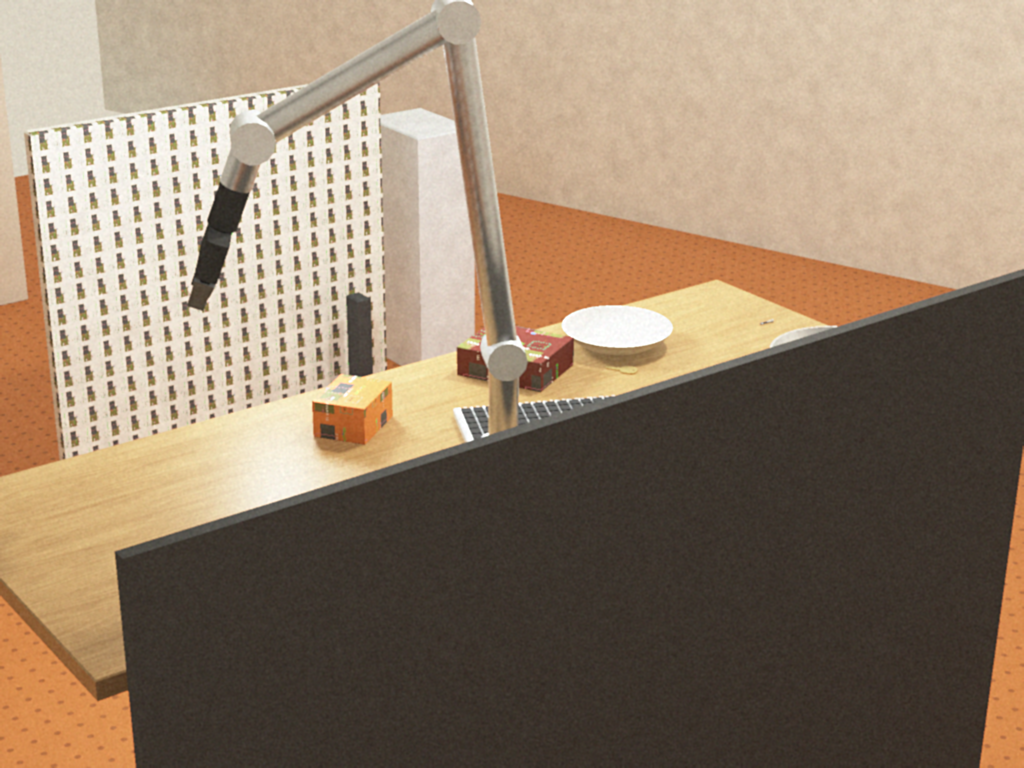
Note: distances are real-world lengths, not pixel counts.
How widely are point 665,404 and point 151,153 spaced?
2056 mm

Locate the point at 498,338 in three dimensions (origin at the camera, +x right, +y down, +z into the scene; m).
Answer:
(-0.019, -0.064, 2.464)

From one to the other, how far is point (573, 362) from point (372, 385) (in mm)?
389

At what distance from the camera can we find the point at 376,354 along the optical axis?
4534 mm

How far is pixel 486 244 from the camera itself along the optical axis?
7.887ft

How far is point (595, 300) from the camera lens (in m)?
5.74

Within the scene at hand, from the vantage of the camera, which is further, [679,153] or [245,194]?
[679,153]

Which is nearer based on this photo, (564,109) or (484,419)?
(484,419)

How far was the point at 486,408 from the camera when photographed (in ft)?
8.86

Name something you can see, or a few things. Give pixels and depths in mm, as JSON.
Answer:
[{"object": "bowl", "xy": [617, 329], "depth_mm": 3029}]

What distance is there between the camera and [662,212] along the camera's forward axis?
641.0 cm

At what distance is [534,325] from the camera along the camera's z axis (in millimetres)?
5534

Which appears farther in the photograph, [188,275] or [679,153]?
[679,153]

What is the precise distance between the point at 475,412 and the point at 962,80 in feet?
11.27

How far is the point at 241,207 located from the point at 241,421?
48.2 cm

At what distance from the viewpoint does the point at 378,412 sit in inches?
104.34

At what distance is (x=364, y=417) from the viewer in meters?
2.60

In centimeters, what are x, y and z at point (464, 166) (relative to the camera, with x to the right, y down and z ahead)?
(-6.4, -29.4, 236.3)
